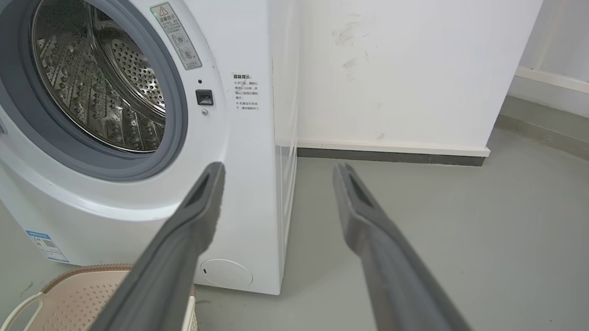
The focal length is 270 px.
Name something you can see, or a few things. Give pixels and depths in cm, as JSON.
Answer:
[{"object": "basket", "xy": [69, 307], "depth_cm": 50.7}]

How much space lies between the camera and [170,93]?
1.180 ft

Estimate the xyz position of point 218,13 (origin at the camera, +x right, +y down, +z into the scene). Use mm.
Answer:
(-82, -165, 284)

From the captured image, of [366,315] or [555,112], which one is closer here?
[366,315]

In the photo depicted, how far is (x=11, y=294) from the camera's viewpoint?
23.49 inches

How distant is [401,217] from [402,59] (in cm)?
48.1

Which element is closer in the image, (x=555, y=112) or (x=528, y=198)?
(x=528, y=198)

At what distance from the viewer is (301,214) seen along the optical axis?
33.26 inches

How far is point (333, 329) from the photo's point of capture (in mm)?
580

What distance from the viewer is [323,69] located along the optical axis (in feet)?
2.94

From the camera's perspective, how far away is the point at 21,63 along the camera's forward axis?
1.350 feet

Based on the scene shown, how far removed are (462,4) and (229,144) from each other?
2.603ft

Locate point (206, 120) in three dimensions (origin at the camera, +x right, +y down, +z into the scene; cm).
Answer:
(-12.7, -6.5, 38.4)

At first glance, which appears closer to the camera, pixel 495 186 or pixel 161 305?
pixel 161 305

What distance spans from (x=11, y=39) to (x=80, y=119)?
0.20 meters

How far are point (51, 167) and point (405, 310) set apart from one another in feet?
2.07

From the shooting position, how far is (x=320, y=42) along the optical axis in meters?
0.85

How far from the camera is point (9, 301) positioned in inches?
22.87
